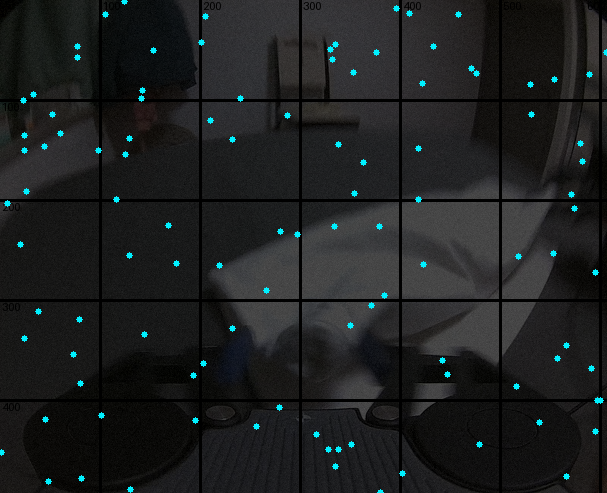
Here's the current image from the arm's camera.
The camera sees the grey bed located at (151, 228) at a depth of 34.9 cm.
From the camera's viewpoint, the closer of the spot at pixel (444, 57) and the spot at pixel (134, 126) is the spot at pixel (134, 126).
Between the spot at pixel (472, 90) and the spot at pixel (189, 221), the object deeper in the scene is the spot at pixel (472, 90).
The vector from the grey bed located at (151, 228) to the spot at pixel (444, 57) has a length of 259.4 cm.
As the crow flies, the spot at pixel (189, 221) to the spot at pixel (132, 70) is 117.2 cm.
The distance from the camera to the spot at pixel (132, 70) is 90.9 cm.
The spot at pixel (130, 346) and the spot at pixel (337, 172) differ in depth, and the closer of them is the spot at pixel (130, 346).
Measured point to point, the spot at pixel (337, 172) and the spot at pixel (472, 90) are 258.1 cm apart.
